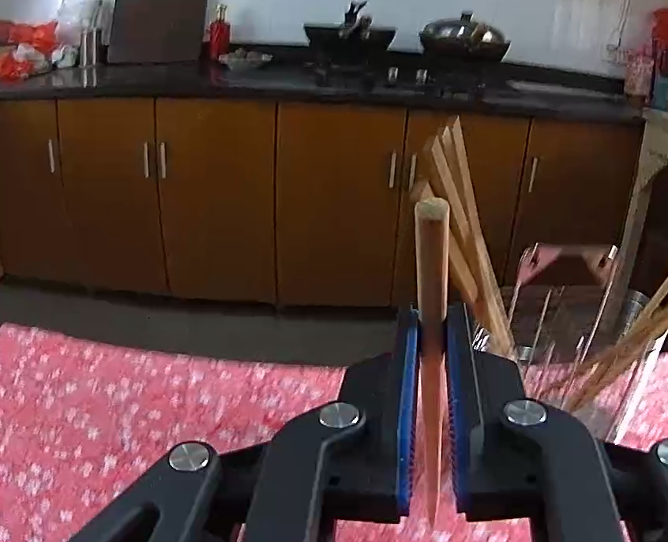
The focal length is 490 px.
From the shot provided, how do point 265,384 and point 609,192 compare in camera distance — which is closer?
point 265,384

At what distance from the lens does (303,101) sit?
4.297 feet

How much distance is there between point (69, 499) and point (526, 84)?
1.909 meters

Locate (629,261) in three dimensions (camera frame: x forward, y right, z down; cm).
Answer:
(142.0, 98.0, -0.6)

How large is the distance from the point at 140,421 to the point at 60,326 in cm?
133.3

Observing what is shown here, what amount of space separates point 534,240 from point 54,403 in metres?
1.460

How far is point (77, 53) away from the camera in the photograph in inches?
66.24

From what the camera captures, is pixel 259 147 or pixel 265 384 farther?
pixel 259 147

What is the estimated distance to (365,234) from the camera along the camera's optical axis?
150.2 centimetres

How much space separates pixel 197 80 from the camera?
137.1cm

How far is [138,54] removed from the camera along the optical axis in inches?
66.39

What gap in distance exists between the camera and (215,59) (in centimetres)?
172.2

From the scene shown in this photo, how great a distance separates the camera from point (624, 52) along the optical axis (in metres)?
1.669

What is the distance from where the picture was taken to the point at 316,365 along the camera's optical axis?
1.429 meters

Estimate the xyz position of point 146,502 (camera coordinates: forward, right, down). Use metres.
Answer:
(0.066, -0.031, 0.036)

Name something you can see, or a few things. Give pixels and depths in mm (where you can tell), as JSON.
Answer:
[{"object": "wooden chopstick", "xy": [433, 253], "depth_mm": 107}, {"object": "wire utensil basket", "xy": [566, 308]}]

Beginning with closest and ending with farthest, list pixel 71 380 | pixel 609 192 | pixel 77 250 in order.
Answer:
pixel 71 380
pixel 609 192
pixel 77 250

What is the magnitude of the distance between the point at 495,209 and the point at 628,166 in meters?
0.489
